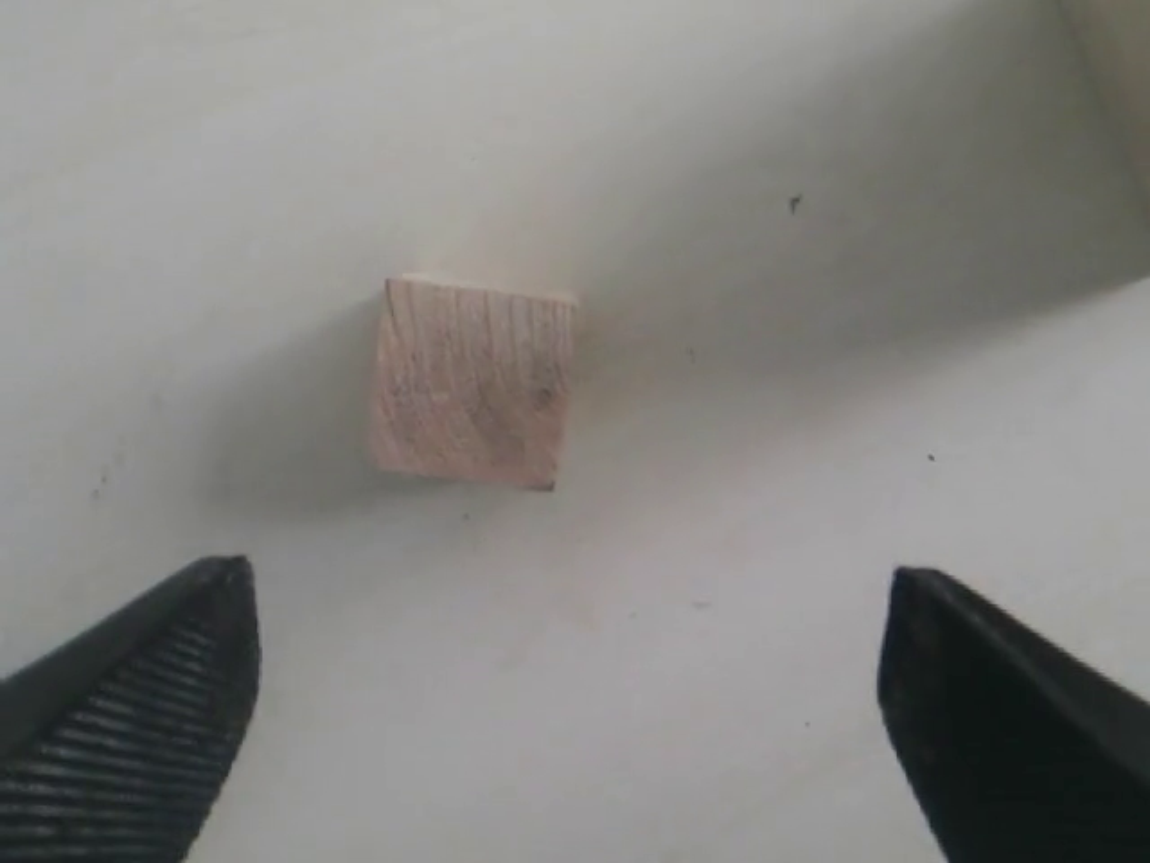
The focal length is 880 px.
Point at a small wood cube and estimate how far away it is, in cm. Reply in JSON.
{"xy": [473, 364], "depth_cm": 17.7}
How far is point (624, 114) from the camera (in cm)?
21.1
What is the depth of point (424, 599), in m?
0.226
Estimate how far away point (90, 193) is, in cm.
21.2
